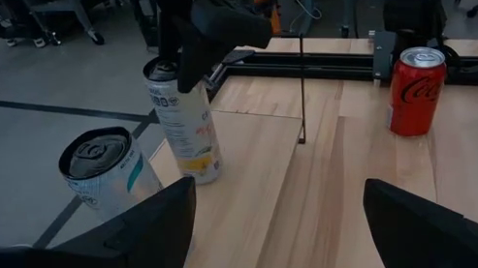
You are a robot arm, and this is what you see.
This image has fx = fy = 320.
Guess the length of the red can. Answer: The object referred to as the red can is roughly 131 mm long.
What's the minimum gripper opening that fits around the red can? Answer: The real width of the red can is roughly 64 mm.
Distance of the red can from the lens? Answer: The camera is separated from the red can by 402 mm.
